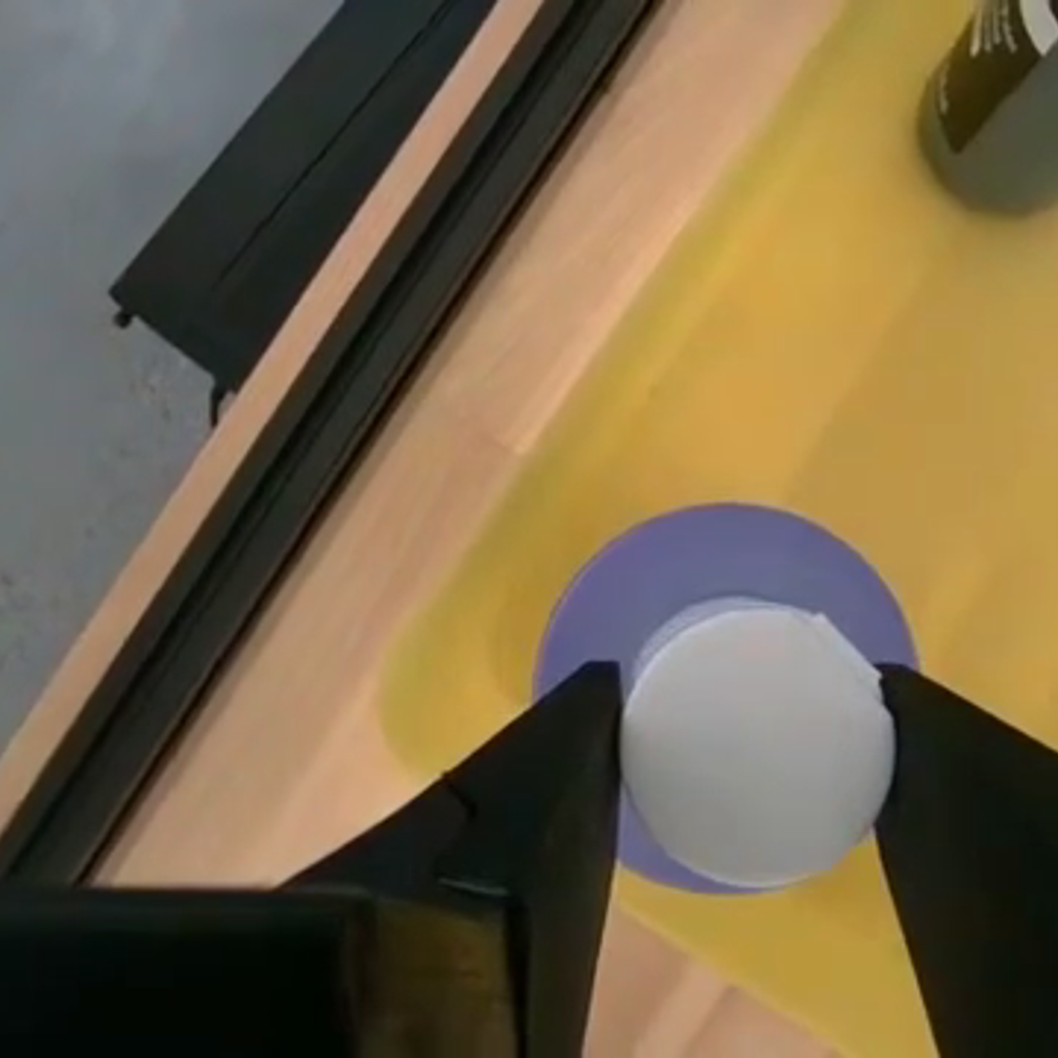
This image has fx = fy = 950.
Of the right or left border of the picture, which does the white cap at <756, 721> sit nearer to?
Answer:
right
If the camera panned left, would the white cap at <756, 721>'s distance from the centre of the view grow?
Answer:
yes
